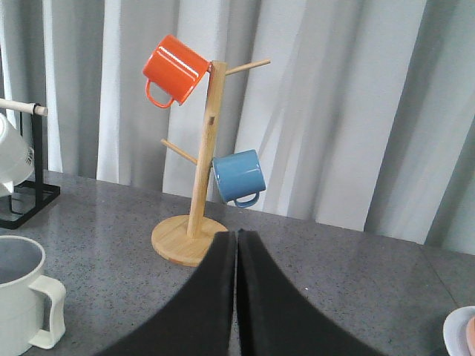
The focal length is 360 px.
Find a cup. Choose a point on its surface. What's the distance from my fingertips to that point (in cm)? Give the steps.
Where the fingertips would meet: at (244, 269), depth ~ 11.7 cm
Cup: at (238, 173), depth ~ 53.4 cm
Forward = object depth - fingertip depth = 53.4 - 11.7 = 41.7 cm
Right of the fingertips ~ 0.2 cm
Down from the fingertips ~ -2.5 cm
Straight-line distance = sqrt(forward**2 + right**2 + down**2) = sqrt(41.7**2 + 0.2**2 + (-2.5)**2) = 41.8 cm
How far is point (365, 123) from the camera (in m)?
0.645
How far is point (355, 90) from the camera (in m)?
0.634
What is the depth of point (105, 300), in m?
0.454
